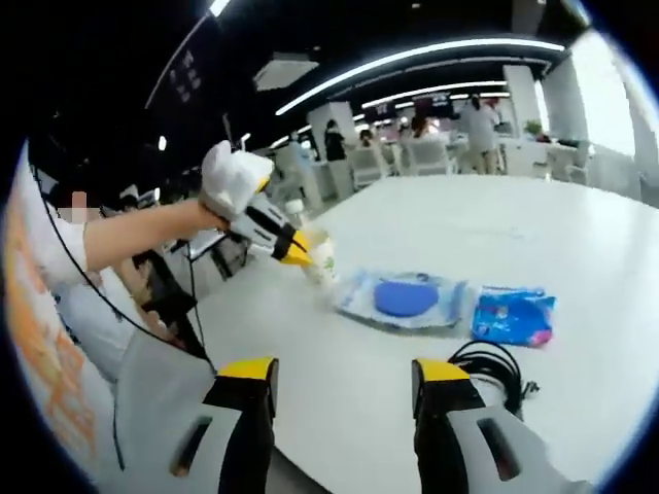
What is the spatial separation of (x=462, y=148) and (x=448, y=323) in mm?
3200

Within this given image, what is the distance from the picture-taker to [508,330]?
212mm

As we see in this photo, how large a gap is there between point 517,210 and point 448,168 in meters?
2.105

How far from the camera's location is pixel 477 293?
10.12 inches

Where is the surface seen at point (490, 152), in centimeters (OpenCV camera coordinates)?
(186.0, -128.1, 197.9)

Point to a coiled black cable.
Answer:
(494,365)

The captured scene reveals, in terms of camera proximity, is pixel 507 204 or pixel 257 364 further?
pixel 507 204

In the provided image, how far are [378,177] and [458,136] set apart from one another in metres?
1.420

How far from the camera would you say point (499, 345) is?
20.7 cm

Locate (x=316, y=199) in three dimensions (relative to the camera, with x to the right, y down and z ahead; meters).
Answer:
(-0.414, -1.044, 3.838)

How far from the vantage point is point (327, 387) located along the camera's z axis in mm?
244

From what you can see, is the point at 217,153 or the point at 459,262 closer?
the point at 217,153

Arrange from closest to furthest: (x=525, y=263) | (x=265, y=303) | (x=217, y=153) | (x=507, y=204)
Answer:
(x=217, y=153)
(x=525, y=263)
(x=265, y=303)
(x=507, y=204)

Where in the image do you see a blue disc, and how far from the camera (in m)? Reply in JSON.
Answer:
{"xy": [407, 298], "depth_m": 0.330}

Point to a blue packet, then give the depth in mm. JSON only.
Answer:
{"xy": [513, 314], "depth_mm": 224}

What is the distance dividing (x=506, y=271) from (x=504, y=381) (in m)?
0.220

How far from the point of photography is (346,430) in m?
0.185

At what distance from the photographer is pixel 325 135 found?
10.404 feet

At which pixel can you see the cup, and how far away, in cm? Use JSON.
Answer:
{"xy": [322, 259], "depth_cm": 32.0}

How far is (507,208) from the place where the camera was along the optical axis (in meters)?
0.499

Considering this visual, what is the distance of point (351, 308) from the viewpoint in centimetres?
35.3
